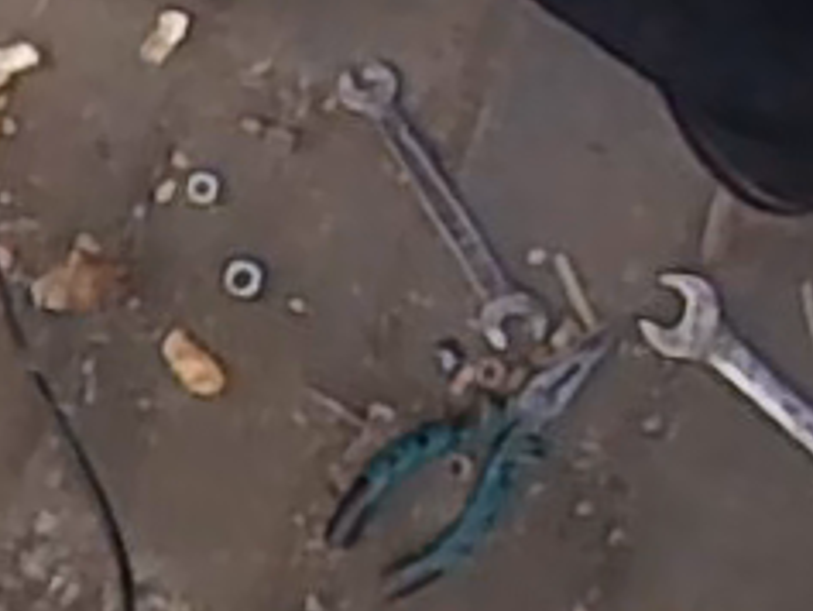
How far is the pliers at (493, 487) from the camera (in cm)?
89.9
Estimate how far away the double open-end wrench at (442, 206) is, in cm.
91.7
